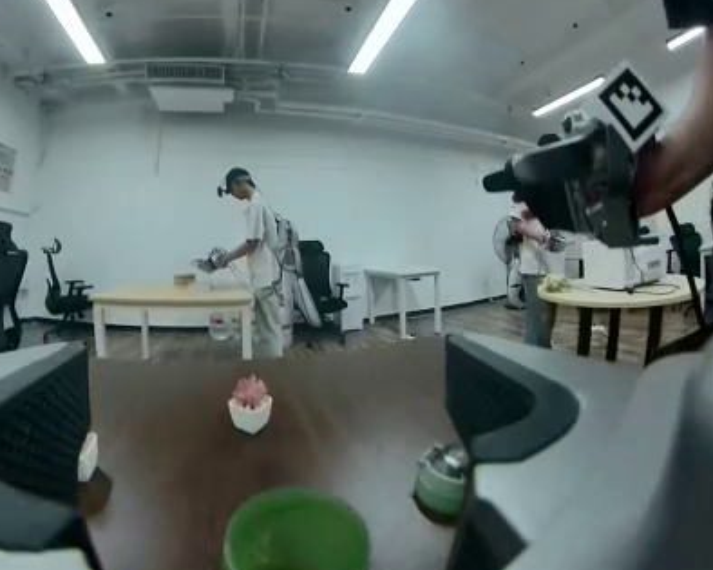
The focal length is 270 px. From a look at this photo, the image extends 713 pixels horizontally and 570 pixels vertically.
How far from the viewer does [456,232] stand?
181.77 inches

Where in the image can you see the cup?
(295, 561)

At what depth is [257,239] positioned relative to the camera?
178.0 cm

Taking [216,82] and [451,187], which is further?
[451,187]

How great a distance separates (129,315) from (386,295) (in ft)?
11.557

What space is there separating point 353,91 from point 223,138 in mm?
2027

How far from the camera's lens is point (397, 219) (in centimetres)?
408.8

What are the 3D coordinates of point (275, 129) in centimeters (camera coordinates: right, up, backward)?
(-102.9, 209.7, -315.8)

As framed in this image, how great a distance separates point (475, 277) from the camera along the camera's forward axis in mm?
4909

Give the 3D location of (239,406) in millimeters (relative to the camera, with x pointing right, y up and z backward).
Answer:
(-165, -192, -388)

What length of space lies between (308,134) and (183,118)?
1.773 metres

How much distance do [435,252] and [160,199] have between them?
411.9 centimetres

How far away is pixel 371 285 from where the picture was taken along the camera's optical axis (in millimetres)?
4000

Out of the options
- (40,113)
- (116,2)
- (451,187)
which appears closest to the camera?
(116,2)

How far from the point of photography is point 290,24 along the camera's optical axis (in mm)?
2106

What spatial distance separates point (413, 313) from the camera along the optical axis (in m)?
4.361

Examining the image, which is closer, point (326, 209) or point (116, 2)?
point (116, 2)

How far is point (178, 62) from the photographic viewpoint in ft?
5.649
